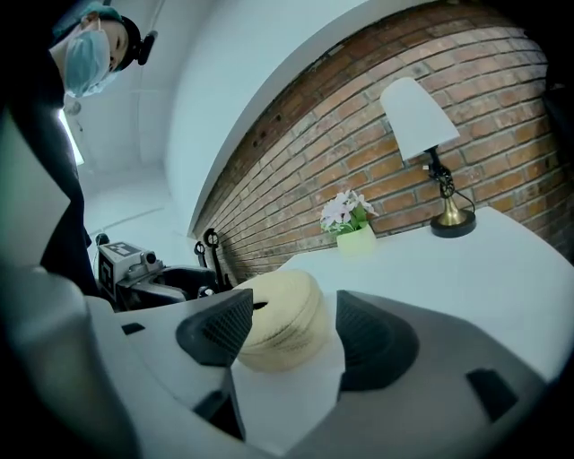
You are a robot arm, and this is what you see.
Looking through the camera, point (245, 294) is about 9 cm away.
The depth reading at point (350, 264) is 37 cm.
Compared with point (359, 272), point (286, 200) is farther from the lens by 34 cm.
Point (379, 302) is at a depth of 6 cm.
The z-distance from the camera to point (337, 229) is 40 cm.
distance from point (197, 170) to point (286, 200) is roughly 82 cm
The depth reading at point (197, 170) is 91 cm.
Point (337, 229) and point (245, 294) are 36 cm apart.
